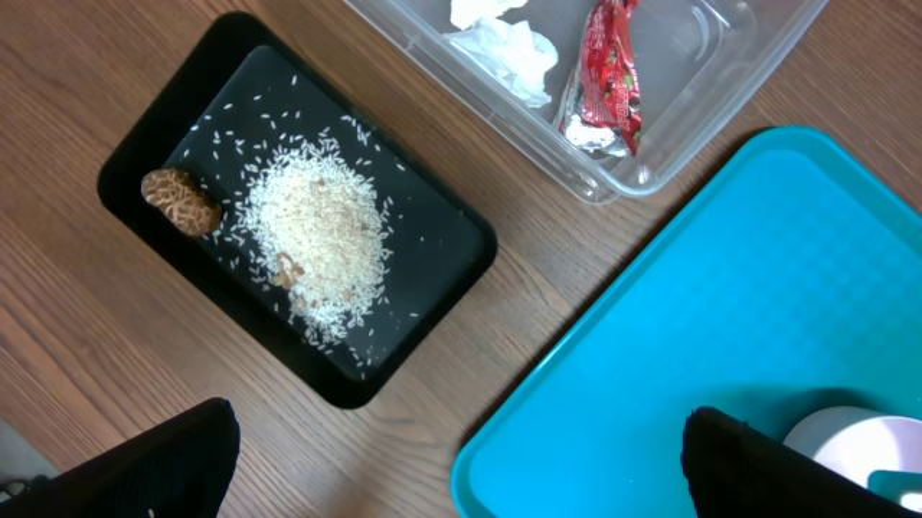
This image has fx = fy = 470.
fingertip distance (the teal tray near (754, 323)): 0.368 meters.
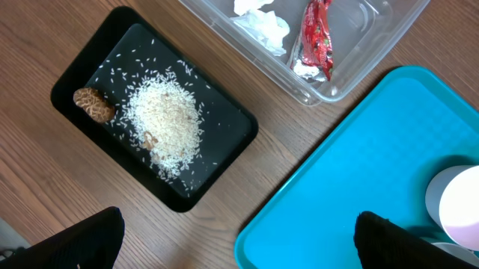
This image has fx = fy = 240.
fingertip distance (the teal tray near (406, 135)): 0.379 meters.
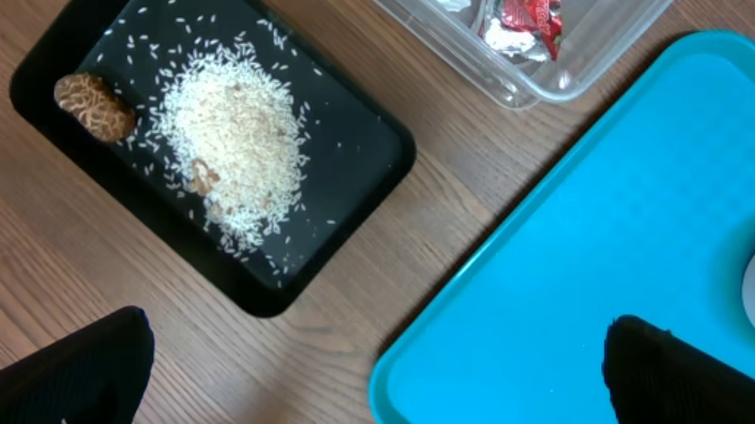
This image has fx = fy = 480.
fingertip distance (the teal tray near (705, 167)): 0.379 meters.
